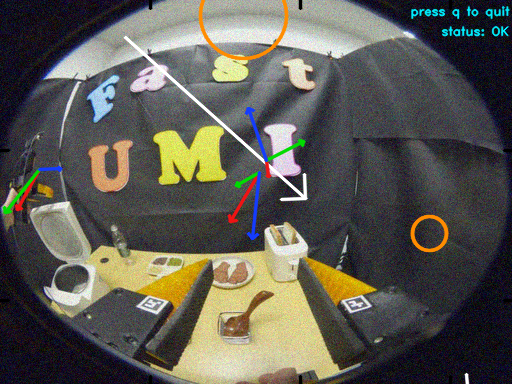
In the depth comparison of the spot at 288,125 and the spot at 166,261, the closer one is the spot at 166,261.
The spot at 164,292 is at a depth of 3.1 inches.
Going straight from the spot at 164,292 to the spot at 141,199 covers 35.2 inches.
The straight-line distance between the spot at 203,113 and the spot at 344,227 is 45.0 inches.
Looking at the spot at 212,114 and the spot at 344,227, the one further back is the spot at 344,227.
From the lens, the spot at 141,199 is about 30.5 inches away.
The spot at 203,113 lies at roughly 30.1 inches from the camera.
